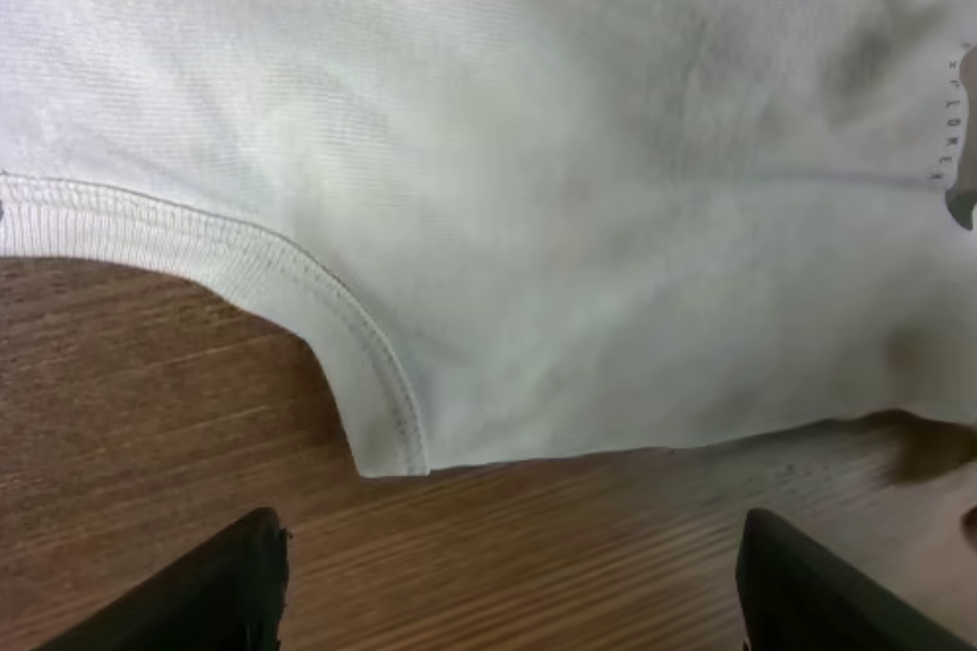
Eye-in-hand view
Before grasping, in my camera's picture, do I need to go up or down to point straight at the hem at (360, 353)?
up
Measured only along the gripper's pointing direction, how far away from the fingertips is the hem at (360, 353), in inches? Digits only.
1.5
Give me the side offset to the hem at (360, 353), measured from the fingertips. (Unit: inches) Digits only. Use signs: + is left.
1.2
